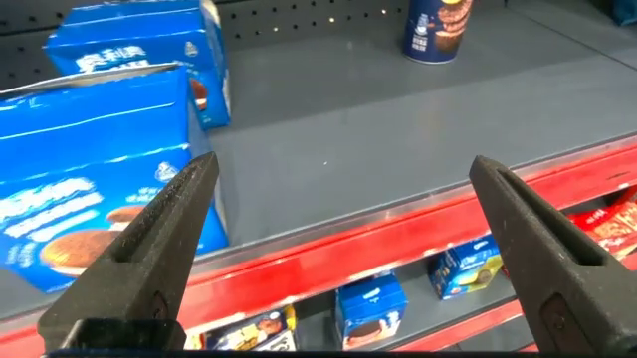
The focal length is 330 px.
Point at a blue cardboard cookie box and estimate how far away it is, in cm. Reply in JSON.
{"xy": [468, 265], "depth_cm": 50.5}
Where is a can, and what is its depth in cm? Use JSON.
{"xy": [439, 16], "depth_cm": 32.2}
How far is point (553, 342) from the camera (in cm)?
7.8
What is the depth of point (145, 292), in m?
0.07
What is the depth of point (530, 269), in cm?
8.7
